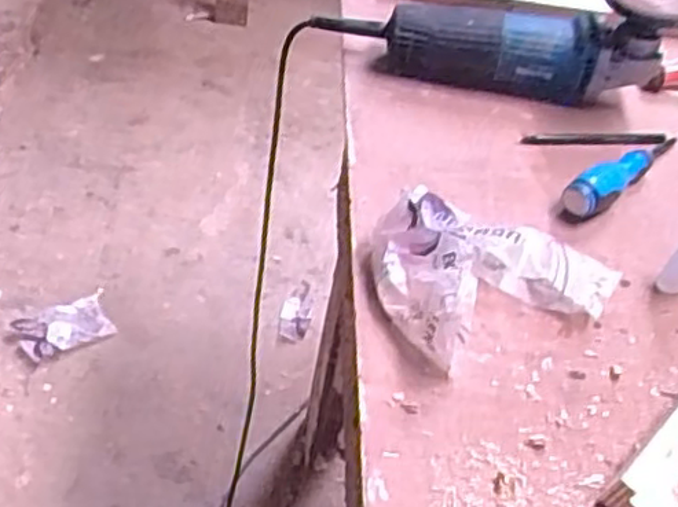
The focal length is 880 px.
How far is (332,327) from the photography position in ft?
3.909

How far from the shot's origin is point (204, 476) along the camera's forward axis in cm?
148.9

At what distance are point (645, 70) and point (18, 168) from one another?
151.6 centimetres

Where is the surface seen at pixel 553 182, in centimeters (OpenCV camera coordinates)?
(18.2, -6.1, 75.5)

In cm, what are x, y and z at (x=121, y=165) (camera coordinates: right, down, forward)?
(-48.7, -19.7, 196.9)

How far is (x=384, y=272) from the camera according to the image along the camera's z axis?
630 mm

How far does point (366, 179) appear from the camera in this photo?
0.717 metres

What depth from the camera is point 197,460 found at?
1504 millimetres

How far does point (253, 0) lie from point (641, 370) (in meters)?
2.019

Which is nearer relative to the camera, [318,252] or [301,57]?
[318,252]

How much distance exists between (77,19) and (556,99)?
1865 mm

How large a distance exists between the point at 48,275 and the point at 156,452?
48.0 centimetres

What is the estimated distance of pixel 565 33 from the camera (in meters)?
0.776

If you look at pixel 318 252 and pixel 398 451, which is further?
pixel 318 252

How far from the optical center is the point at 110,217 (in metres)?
1.882

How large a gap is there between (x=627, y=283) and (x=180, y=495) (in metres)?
0.993

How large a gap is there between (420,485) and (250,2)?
2.096m

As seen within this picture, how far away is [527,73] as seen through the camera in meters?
0.788

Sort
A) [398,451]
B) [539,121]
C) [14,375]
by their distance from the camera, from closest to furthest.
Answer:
[398,451]
[539,121]
[14,375]

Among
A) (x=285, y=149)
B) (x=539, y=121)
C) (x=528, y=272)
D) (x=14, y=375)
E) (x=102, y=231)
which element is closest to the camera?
(x=528, y=272)

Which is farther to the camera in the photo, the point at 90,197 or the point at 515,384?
the point at 90,197

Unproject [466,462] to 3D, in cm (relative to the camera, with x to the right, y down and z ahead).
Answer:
(8.1, 13.2, 55.9)

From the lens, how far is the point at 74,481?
1446mm
